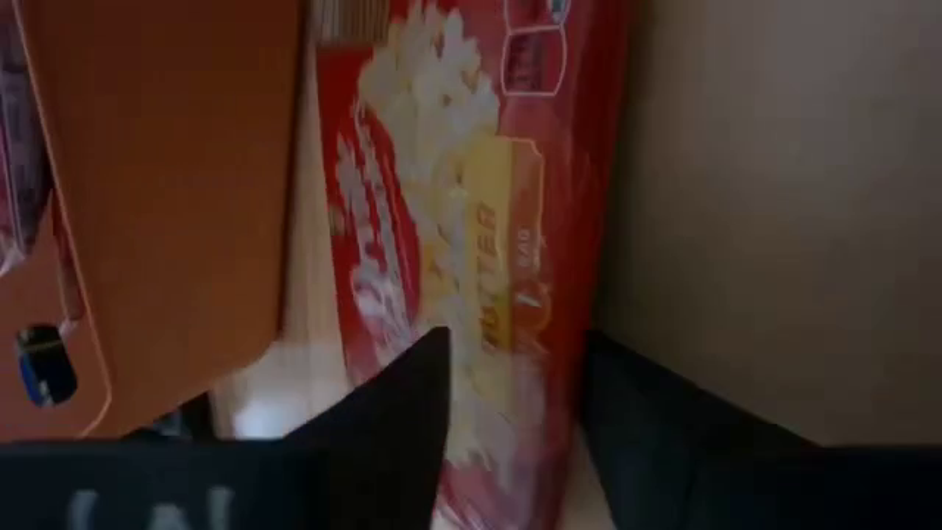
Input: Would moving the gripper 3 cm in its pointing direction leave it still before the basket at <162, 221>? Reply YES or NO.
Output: YES
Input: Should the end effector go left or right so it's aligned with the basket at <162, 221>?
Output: left
